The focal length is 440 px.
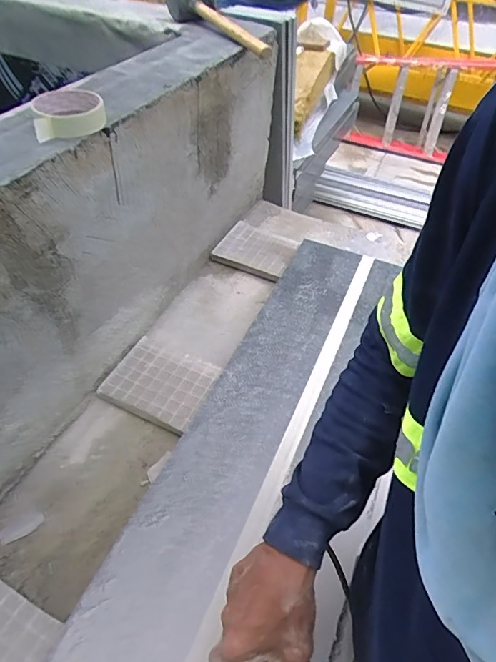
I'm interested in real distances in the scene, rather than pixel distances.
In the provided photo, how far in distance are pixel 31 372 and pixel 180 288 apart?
0.37 m

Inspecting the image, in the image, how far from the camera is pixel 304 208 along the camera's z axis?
235.3cm

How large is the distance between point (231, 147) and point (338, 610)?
0.77 metres

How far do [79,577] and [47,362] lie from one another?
0.27 meters

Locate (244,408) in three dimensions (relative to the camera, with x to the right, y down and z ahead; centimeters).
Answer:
(-0.6, 12.0, 67.2)

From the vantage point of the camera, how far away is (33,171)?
451 millimetres

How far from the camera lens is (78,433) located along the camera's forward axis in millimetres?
657

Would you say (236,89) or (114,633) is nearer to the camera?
(114,633)

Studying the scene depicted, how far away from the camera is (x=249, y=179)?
3.308 ft

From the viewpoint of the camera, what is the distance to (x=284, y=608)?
1.194 feet

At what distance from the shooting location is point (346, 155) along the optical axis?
2704 mm

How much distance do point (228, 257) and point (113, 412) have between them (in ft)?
1.38

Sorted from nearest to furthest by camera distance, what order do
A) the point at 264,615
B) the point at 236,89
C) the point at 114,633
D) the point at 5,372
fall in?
1. the point at 264,615
2. the point at 114,633
3. the point at 5,372
4. the point at 236,89

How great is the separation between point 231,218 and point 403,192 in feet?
6.26

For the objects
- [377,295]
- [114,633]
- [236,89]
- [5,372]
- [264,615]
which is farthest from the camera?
[377,295]

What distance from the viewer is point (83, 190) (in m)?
0.53

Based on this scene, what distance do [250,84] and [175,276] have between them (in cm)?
38.5

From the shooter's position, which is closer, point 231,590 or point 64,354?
point 231,590

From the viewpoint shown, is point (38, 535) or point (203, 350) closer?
point (38, 535)

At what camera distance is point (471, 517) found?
19.7 cm

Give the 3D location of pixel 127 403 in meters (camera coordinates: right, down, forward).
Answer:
(-0.189, 0.114, 0.684)

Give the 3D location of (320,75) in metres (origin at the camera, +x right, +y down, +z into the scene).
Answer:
(0.264, -0.929, 1.584)

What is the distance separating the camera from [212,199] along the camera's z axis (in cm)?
87.0
